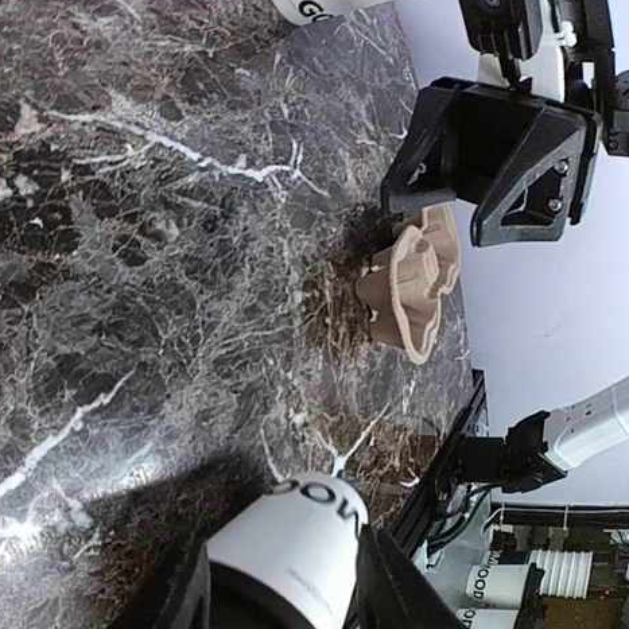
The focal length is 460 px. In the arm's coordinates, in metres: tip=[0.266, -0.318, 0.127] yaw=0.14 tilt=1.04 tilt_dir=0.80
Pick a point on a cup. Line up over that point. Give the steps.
Cup: pixel (306, 3)
Going straight down, the gripper lands at: (47, 471)
Error right in the picture ≈ 0.155 m
Error up in the picture ≈ 0.321 m
Picture right, in the arm's axes = (cos(yaw), sin(yaw)) = (cos(0.14), sin(0.14)) = (0.990, 0.140)
Picture up, in the arm's axes = (-sin(yaw), cos(yaw)) = (-0.140, 0.990)
Move = error right * picture right + error up * picture up = 0.155 * (0.990, 0.140) + 0.321 * (-0.140, 0.990) = (0.109, 0.339) m
Target = tip + move = (0.266, -0.318) + (0.109, 0.339) = (0.375, 0.021) m
Length of the move = sqrt(0.109^2 + 0.339^2) = 0.356 m
Lined up before the move (within 0.02 m)? 0.356 >= 0.02, so no
